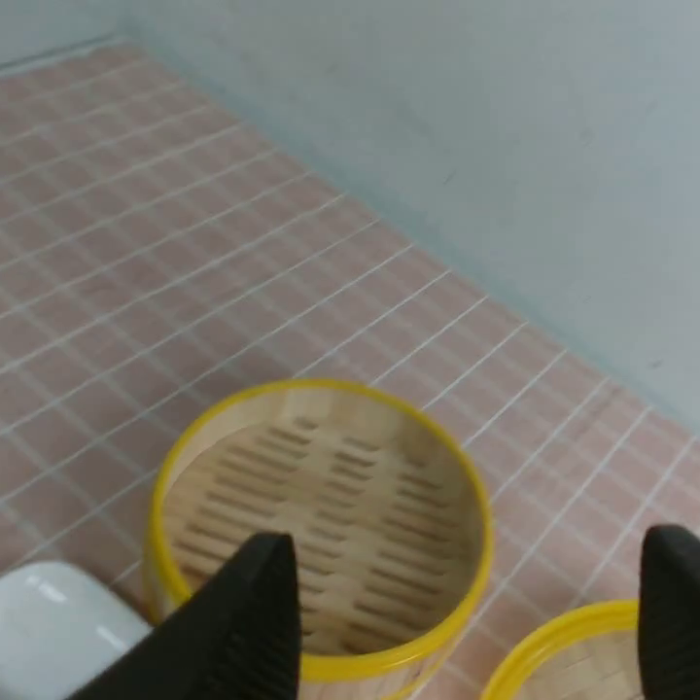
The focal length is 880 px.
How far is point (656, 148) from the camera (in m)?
0.72
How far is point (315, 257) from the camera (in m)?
0.88
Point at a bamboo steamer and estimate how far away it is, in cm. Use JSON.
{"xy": [315, 460], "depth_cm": 65.9}
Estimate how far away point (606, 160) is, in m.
0.75
